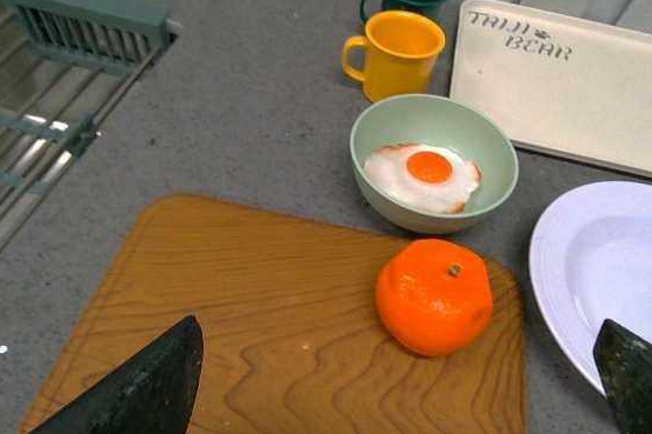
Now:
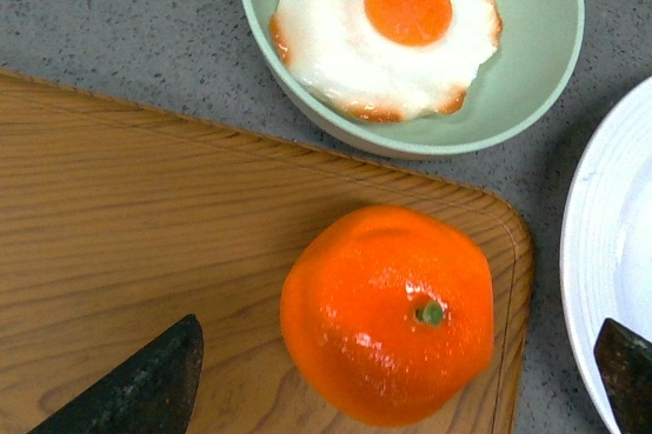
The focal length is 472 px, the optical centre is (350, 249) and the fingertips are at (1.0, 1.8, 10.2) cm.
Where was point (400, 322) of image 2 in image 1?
[440, 276]
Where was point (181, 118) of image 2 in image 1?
[314, 220]
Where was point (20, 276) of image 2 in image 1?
[233, 290]
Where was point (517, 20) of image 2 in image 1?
[487, 170]
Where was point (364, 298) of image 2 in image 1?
[421, 268]
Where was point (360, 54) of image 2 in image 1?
[406, 187]
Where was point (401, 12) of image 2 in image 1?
[425, 169]
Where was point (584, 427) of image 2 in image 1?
[578, 402]
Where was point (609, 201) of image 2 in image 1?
[556, 253]
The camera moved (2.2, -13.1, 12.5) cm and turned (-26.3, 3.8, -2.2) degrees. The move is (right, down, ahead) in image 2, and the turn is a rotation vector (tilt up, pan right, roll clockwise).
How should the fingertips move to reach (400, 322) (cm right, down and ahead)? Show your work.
In image 1: (440, 276)
Lens distortion: small
Without the rotation = (440, 276) rotated by (26.3, -3.8, 2.2) degrees = (417, 53)
Disparity in y = 53 − 322 = -269 px
Pixels from centre = 53 − 249 = -196 px
Depth = (focal length × move down − pixels from centre × move ahead) / disparity = (472 × (-13.1) − (-196) × 12.5) / (-269) = (-6183.2 − (-2450)) / (-269) = -3733.2 / (-269) = 13.9 cm
Right of the camera = (x − centre x) × depth / focal length = (400 − 350) × 13.9 / 472 = 1.5 cm
Down from the camera = (y − centre y) × depth / focal length = (322 − 249) × 13.9 / 472 = 2.1 cm
From the fingertips = (right, down, depth) − fingertips = (1.5, 2.1, 13.9) − (1.0, 1.8, 10.2) = (0.5, 0.3, 3.7) cm
Between the fingers? no
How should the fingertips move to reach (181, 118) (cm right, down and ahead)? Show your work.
In image 1: (314, 220)
Lens distortion: small
Without the rotation = (314, 220) rotated by (26.3, -3.8, 2.2) degrees = (280, -25)
Disparity in y = -25 − 118 = -143 px
Pixels from centre = -25 − 249 = -274 px
Depth = (focal length × move down − pixels from centre × move ahead) / disparity = (472 × (-13.1) − (-274) × 12.5) / (-143) = (-6183.2 − (-3425)) / (-143) = -2758.2 / (-143) = 19.3 cm
Right of the camera = (x − centre x) × depth / focal length = (181 − 350) × 19.3 / 472 = -6.9 cm
Down from the camera = (y − centre y) × depth / focal length = (118 − 249) × 19.3 / 472 = -5.4 cm
From the fingertips = (right, down, depth) − fingertips = (-6.9, -5.4, 19.3) − (1.0, 1.8, 10.2) = (-7.9, -7.2, 9.1) cm
Between the fingers? no
